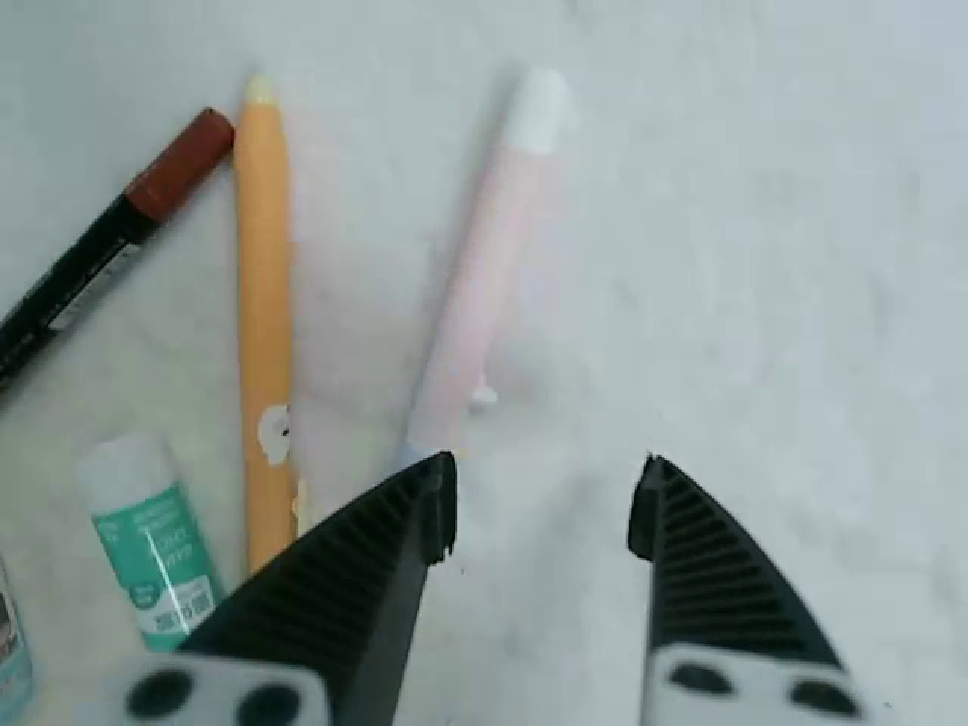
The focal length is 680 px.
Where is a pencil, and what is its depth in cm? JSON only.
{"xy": [260, 159], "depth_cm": 16.8}
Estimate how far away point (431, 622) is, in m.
0.193
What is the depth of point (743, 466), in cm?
17.8
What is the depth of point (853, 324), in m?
0.168
